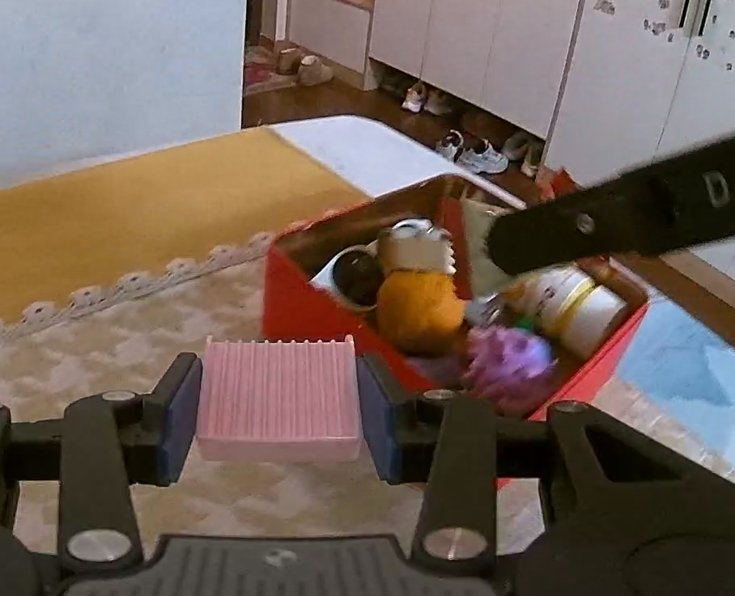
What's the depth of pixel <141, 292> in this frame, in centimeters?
Approx. 37.9 cm.

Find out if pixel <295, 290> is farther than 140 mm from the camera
Yes.

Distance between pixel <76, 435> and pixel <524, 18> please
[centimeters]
Approx. 223.6 cm.

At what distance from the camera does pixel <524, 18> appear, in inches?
Approx. 77.7 in.

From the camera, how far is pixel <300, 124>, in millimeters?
Approx. 615 mm.

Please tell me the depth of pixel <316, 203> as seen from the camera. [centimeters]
Approx. 50.2 cm.

